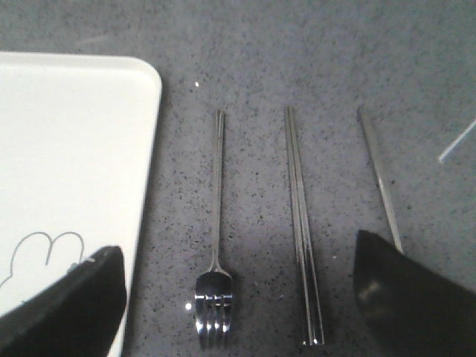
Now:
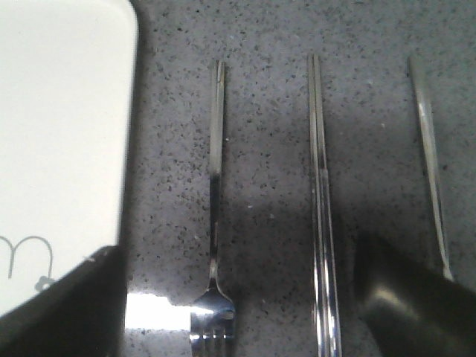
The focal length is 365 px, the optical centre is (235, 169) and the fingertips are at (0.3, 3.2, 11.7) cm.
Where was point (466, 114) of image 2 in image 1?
[405, 146]
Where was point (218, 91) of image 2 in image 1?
[219, 130]
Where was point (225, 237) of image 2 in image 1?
[224, 233]
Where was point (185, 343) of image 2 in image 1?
[190, 319]
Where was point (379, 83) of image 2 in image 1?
[338, 125]
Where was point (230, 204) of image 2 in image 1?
[228, 208]
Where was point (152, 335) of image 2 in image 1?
[161, 311]
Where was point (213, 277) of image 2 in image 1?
[215, 259]
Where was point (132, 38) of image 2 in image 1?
[156, 94]
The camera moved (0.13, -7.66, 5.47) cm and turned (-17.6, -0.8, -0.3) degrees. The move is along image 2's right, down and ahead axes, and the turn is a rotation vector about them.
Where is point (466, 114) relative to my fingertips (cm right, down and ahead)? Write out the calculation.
Same point in image 1: (405, 146)
Lens distortion: small
Corrected for the turn = (405, 146) rotated by (17.6, 0.8, 0.3) degrees = (424, 28)
Disparity in y = 28 − 114 = -86 px
Pixels from centre = 28 − 169 = -141 px
Depth = (focal length × move down − pixels from centre × move ahead) ÷ disparity = (365 × (-7.66) − (-141) × 5.47) ÷ (-86) = (-2795.9 − (-771.27)) ÷ (-86) = -2024.63 ÷ (-86) = 23.5 cm
Right of the camera = (x − centre x) × depth ÷ focal length = (466 − 235) × 23.5 ÷ 365 = 14.9 cm
Down from the camera = (y − centre y) × depth ÷ focal length = (114 − 169) × 23.5 ÷ 365 = -3.5 cm
From the fingertips = (right, down, depth) − fingertips = (14.9, -3.5, 23.5) − (0.3, 3.2, 11.7) = (14.6, -6.7, 11.8) cm
If I closed now, would that point be between the fingertips? no
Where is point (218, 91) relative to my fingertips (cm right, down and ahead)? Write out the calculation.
Same point in image 1: (219, 130)
Lens distortion: small
Corrected for the turn = (219, 130) rotated by (17.6, 0.8, 0.3) degrees = (224, 9)
Disparity in y = 9 − 91 = -82 px
Pixels from centre = 9 − 169 = -160 px
Depth = (focal length × move down − pixels from centre × move ahead) ÷ disparity = (365 × (-7.66) − (-160) × 5.47) ÷ (-82) = (-2795.9 − (-875.2)) ÷ (-82) = -1920.7 ÷ (-82) = 23.4 cm
Right of the camera = (x − centre x) × depth ÷ focal length = (218 − 235) × 23.4 ÷ 365 = -1.1 cm
Down from the camera = (y − centre y) × depth ÷ focal length = (91 − 169) × 23.4 ÷ 365 = -5.0 cm
From the fingertips = (right, down, depth) − fingertips = (-1.1, -5.0, 23.4) − (0.3, 3.2, 11.7) = (-1.4, -8.2, 11.7) cm
If I closed now, would that point be between the fingertips? no
